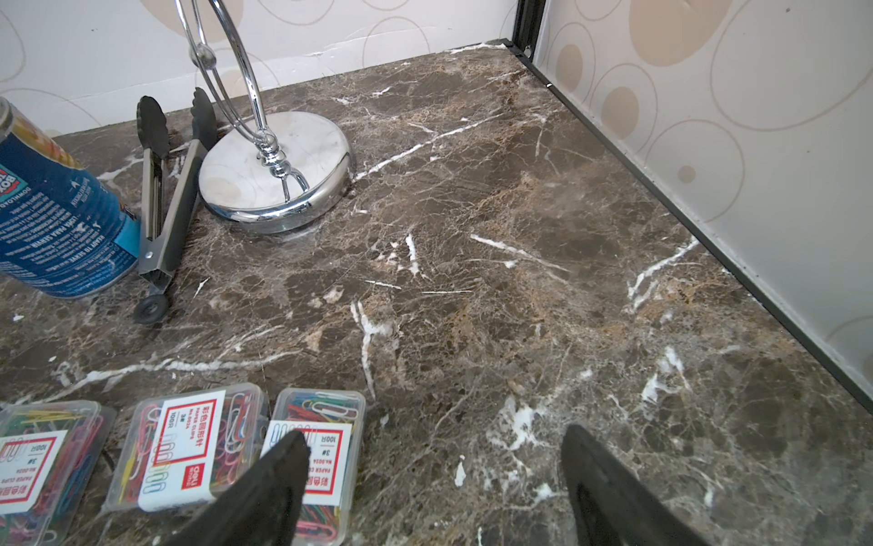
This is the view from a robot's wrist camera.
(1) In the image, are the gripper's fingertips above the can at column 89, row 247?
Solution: no
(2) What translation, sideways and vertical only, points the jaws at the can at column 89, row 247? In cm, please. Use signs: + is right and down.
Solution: [-26.0, -0.1]
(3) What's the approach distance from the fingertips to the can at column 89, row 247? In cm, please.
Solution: 14.6
